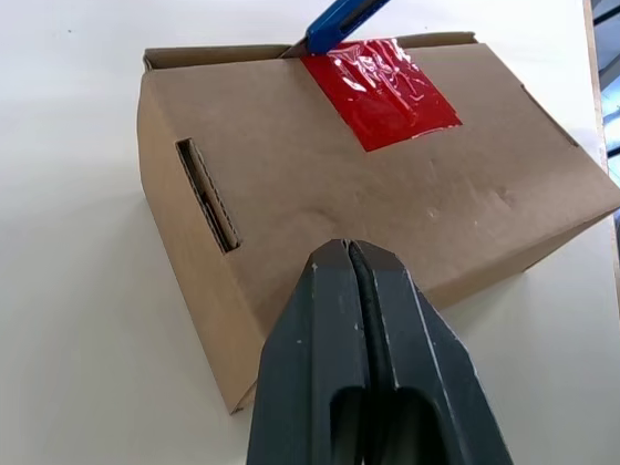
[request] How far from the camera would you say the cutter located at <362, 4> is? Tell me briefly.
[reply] About 12.6 centimeters.
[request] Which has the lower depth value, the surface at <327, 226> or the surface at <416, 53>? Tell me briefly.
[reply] Should be the surface at <327, 226>.
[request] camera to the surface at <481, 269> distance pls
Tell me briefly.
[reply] 11.2 centimeters.
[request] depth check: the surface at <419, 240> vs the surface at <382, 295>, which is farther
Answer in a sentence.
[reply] The surface at <419, 240> is further away.
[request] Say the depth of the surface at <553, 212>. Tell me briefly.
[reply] Estimated at 13.0 centimeters.
